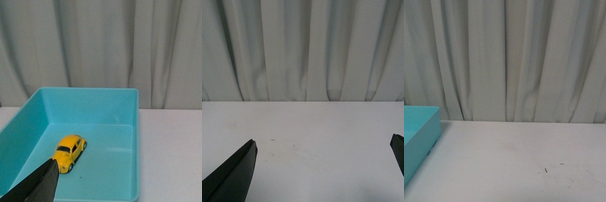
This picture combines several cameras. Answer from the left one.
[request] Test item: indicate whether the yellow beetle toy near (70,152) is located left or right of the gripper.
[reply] left
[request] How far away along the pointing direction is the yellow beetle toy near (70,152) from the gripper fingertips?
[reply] approx. 10.2 inches
